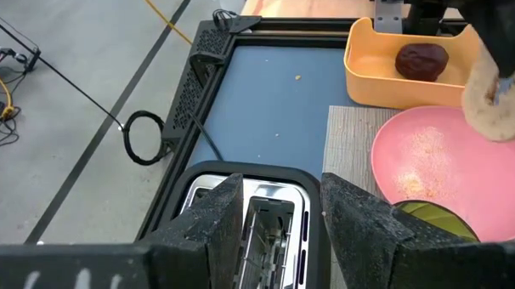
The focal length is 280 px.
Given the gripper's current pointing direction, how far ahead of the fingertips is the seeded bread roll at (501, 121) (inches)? 5.1
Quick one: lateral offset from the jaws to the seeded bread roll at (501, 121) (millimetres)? right: 196
